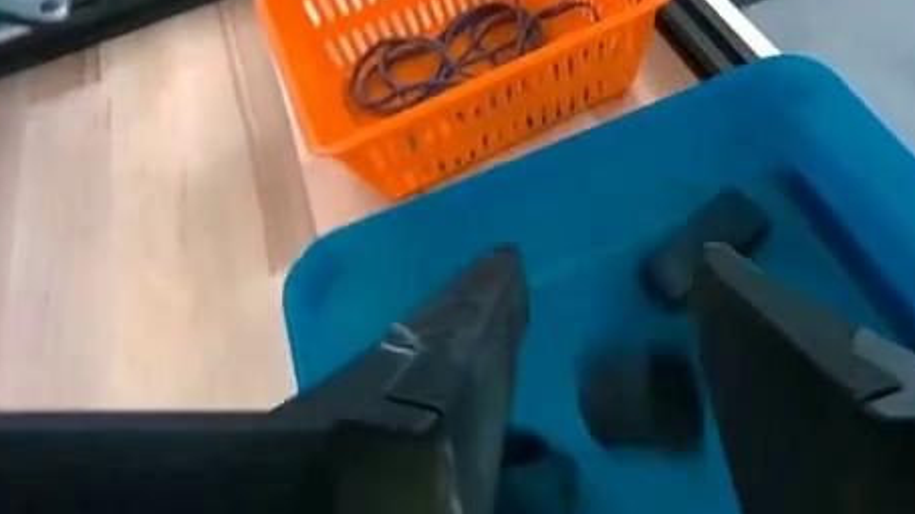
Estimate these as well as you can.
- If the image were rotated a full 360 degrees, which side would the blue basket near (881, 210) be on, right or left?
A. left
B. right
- B
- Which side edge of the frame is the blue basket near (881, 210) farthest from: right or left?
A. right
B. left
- B
